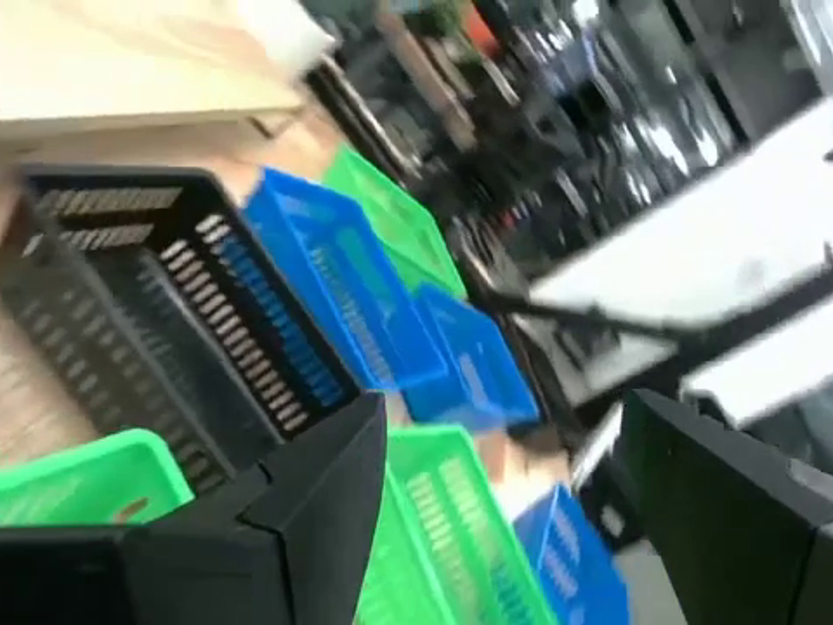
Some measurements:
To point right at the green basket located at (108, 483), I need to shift 12.3cm to the left and 5.8cm down.
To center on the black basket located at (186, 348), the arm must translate left.
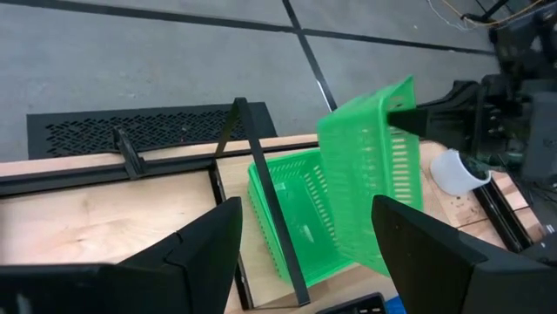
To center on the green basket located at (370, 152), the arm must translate right.
